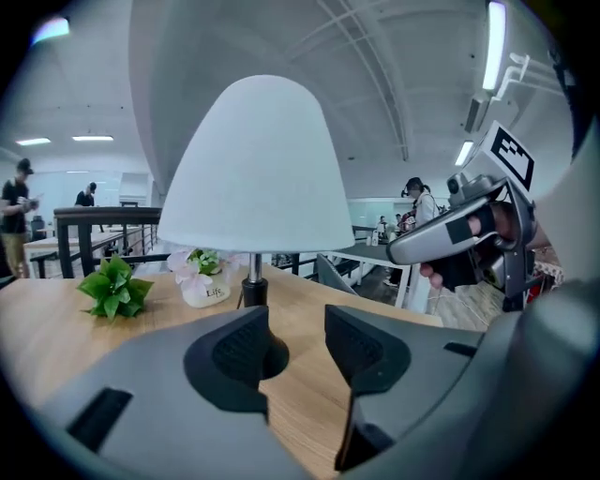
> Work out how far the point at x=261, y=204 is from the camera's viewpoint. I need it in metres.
Along the camera's viewing axis, the point at x=261, y=204 is 0.078 m out.
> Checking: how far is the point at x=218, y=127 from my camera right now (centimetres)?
The point at x=218, y=127 lies at roughly 8.6 cm from the camera.
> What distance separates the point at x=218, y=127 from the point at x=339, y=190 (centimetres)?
The actual distance between the point at x=218, y=127 and the point at x=339, y=190 is close to 11.7 cm.
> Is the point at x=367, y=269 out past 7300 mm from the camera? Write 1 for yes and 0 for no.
0
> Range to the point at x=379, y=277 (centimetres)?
Looking through the camera, the point at x=379, y=277 is about 287.4 cm away.
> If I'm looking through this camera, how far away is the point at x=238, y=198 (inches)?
The point at x=238, y=198 lies at roughly 3.0 in from the camera.
